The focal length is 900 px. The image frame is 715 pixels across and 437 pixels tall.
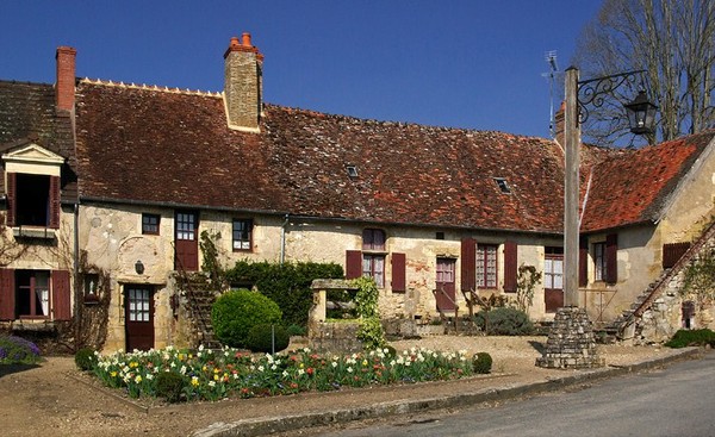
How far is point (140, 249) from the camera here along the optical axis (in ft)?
76.4

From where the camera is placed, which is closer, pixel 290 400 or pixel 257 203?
pixel 290 400

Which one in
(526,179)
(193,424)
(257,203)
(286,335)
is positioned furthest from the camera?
(526,179)

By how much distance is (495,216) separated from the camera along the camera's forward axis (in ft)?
91.8

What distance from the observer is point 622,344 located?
74.8 feet

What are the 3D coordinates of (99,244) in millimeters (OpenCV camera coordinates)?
(-6546, 665, 22781)

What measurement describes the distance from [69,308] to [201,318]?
129 inches

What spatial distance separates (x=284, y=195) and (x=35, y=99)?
7.38m

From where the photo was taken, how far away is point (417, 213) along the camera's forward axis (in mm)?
26844

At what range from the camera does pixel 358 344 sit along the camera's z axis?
63.1 ft

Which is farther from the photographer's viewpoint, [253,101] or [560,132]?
[560,132]

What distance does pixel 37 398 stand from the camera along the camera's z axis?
13344 millimetres

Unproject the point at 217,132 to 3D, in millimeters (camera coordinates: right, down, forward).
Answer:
(-4154, -2546, 26641)

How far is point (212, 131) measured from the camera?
26609 millimetres

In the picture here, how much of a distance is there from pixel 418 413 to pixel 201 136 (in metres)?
16.0

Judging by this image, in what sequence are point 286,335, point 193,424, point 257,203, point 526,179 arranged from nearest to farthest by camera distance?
1. point 193,424
2. point 286,335
3. point 257,203
4. point 526,179

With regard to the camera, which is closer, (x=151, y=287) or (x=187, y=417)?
(x=187, y=417)

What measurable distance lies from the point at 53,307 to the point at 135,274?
221cm

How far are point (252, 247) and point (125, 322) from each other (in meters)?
3.94

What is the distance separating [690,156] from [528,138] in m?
7.60

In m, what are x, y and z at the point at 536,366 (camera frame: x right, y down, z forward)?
(3.49, 2.87, 17.45)

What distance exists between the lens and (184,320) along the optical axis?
22.8 m

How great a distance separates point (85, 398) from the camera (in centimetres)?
1329
